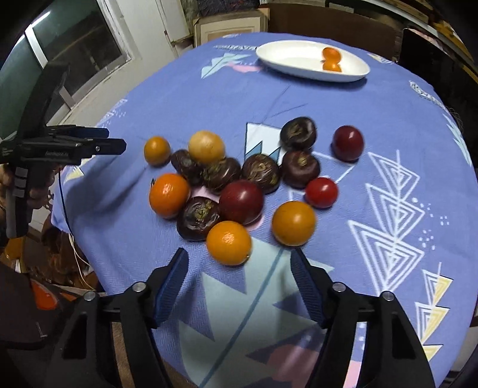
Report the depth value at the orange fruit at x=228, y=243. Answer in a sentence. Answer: The photo places the orange fruit at x=228, y=243 at a depth of 134 mm.
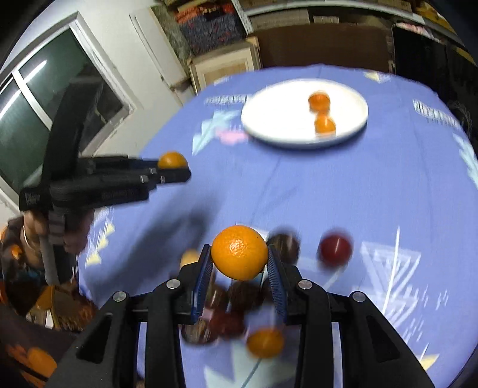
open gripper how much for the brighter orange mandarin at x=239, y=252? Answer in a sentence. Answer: A gripper closing on the brighter orange mandarin at x=239, y=252 needs an opening of about 35 mm.
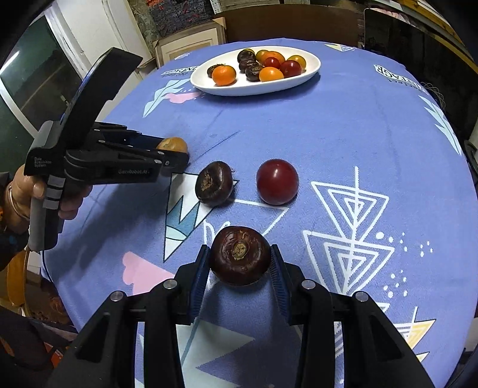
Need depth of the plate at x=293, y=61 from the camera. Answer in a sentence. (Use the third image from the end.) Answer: The plate at x=293, y=61 has a depth from the camera of 310 mm.
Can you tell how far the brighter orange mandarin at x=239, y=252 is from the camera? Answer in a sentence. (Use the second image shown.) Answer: The camera sees the brighter orange mandarin at x=239, y=252 at a depth of 103 mm.
